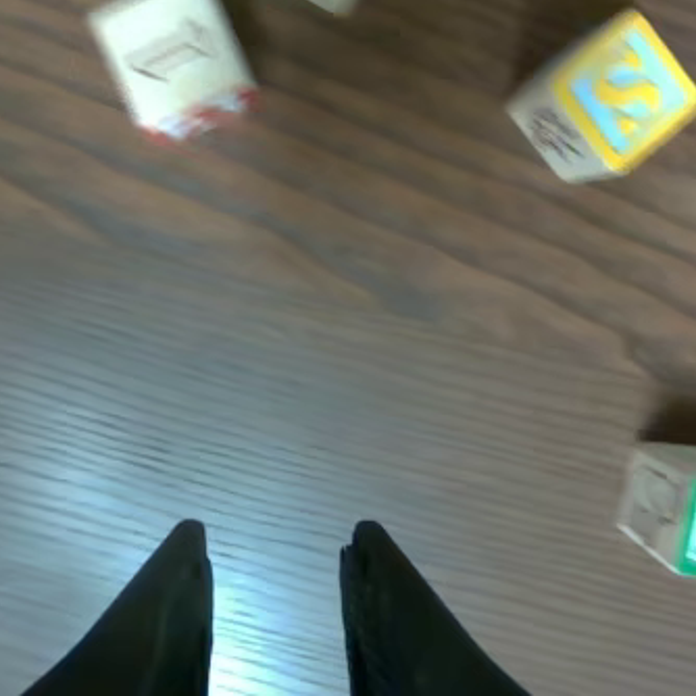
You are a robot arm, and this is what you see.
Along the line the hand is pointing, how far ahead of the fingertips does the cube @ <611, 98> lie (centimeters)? 10.8 cm
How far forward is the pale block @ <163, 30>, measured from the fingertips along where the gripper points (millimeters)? 108 mm
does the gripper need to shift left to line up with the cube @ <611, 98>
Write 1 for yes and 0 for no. 0
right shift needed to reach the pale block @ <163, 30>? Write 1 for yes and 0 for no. 0
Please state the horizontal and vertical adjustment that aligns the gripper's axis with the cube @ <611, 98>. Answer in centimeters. 8.7 cm to the right, 4.8 cm up
